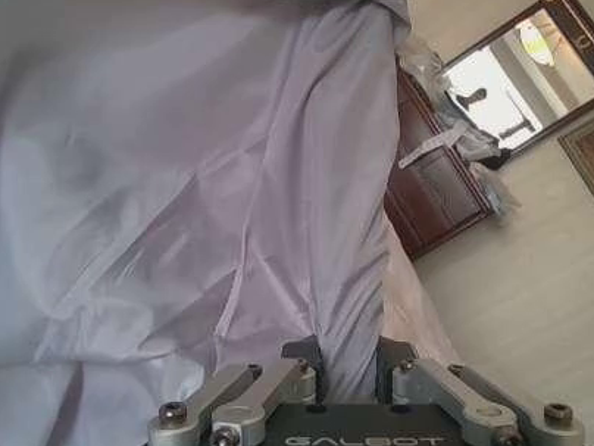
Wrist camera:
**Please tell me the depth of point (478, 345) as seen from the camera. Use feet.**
About 11.5 feet

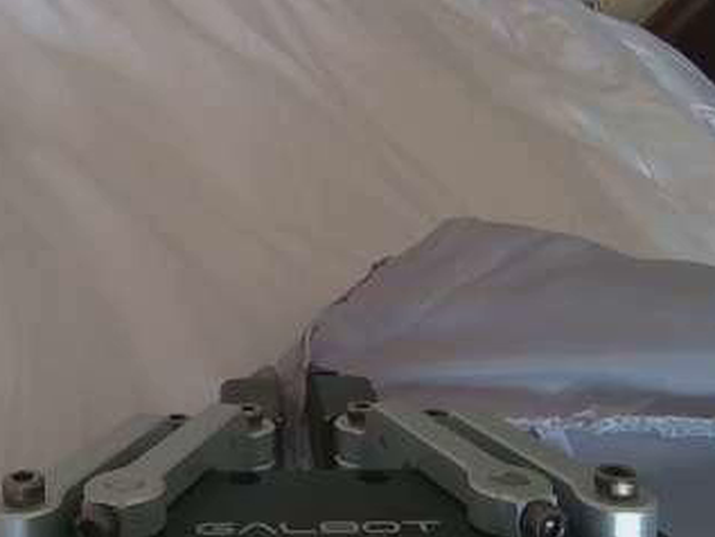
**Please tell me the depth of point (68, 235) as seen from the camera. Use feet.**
About 0.8 feet

